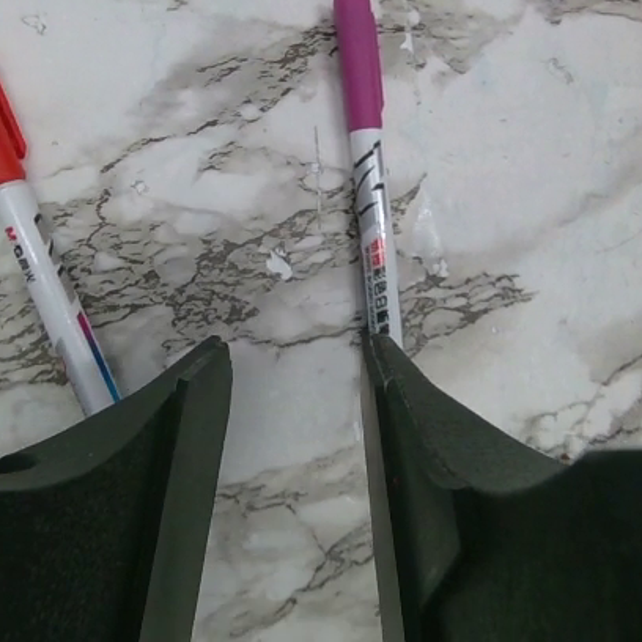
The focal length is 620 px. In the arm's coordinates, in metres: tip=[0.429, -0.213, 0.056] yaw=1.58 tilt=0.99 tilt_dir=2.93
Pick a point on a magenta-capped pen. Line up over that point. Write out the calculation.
Magenta-capped pen: at (354, 16)
Spot straight below the gripper: (258, 343)
Gap right in the picture: about 0.026 m
Gap up in the picture: about 0.098 m
Picture right, in the arm's axes = (cos(yaw), sin(yaw)) = (cos(1.58), sin(1.58)) = (-0.009, 1.000)
Picture up, in the arm's axes = (-sin(yaw), cos(yaw)) = (-1.000, -0.009)
Move = gap right * picture right + gap up * picture up = 0.026 * (-0.009, 1.000) + 0.098 * (-1.000, -0.009) = (-0.098, 0.025) m
Goal = tip + move = (0.429, -0.213) + (-0.098, 0.025) = (0.331, -0.188) m
Distance to move = sqrt((-0.098)^2 + 0.025^2) = 0.101 m
Lined up before moving (within 0.02 m)? 0.101 >= 0.02, so no
